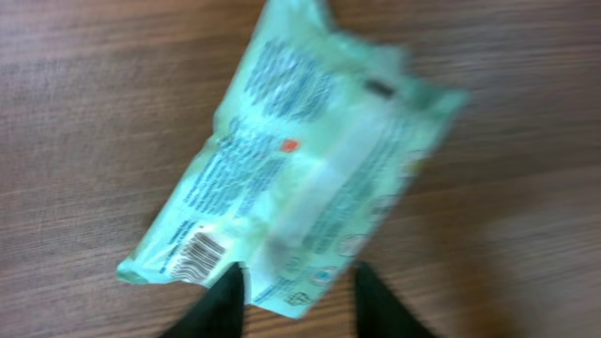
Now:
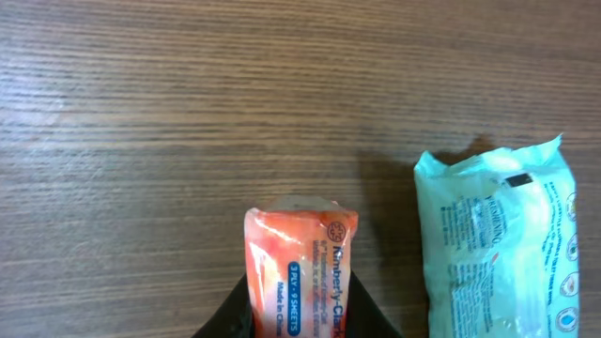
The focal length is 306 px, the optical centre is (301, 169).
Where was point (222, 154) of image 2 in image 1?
[189, 52]
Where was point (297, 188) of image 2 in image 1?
hidden
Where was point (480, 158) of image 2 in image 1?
moved
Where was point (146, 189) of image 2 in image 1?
[112, 103]
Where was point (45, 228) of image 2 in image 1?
[17, 157]
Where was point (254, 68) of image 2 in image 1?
out of view
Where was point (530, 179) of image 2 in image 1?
moved
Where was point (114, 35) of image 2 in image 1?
out of view
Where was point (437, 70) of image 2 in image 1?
out of view
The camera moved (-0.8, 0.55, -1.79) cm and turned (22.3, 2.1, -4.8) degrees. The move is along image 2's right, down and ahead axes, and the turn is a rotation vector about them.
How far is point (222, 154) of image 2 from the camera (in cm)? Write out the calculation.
Match in image 1: (189, 52)
Lens distortion: small
Without the rotation = (189, 52) rotated by (-22.3, -2.1, 4.8) degrees = (189, 167)
Shift in x = 189 - 222 = -33 px
Pixels from centre = 189 - 301 = -112 px
Depth = (focal length * move right - pixels from centre * move ahead) / shift = (306 * (-0.8) - (-112) * (-1.79)) / (-33) = (-244.8 - 200.48) / (-33) = -445.28 / (-33) = 13.5 cm
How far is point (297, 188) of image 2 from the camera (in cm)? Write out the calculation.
Match in image 1: hidden, so can't triangulate
Depth by eye ≈ 14.4 cm
